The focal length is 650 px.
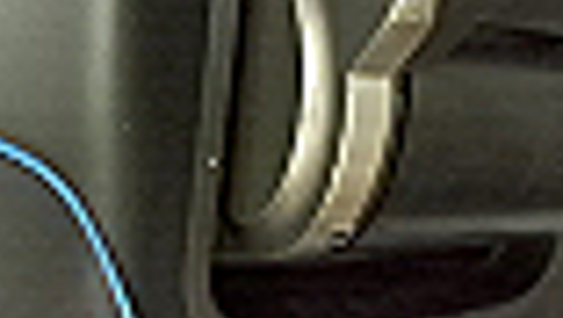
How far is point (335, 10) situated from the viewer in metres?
0.206

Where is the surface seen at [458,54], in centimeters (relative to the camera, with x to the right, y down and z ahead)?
(5.7, -3.4, 20.9)

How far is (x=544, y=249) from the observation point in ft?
1.124

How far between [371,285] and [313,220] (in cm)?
13.1

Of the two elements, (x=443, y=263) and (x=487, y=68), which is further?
(x=443, y=263)

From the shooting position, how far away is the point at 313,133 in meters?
0.208

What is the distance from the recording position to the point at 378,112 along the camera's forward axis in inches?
8.05

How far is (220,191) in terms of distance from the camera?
0.808 ft

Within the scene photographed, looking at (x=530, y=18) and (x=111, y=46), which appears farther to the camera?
(x=111, y=46)

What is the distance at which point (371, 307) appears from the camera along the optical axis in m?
0.310

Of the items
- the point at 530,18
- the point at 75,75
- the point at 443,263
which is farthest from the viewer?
the point at 443,263

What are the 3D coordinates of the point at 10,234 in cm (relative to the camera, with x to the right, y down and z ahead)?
(-9.9, 2.8, 23.7)

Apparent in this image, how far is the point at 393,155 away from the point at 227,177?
0.222 ft

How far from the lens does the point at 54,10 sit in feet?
0.789

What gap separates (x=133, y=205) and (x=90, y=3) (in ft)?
0.262

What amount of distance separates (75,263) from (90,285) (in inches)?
0.42

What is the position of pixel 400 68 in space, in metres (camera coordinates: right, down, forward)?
(0.038, -0.029, 0.204)

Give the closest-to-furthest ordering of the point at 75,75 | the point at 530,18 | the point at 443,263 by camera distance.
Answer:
the point at 530,18
the point at 75,75
the point at 443,263

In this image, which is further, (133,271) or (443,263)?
(443,263)

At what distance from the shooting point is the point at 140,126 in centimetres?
25.0

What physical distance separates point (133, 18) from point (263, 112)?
66 millimetres

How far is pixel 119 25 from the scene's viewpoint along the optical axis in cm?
24.8

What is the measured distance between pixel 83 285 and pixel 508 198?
16.3 centimetres
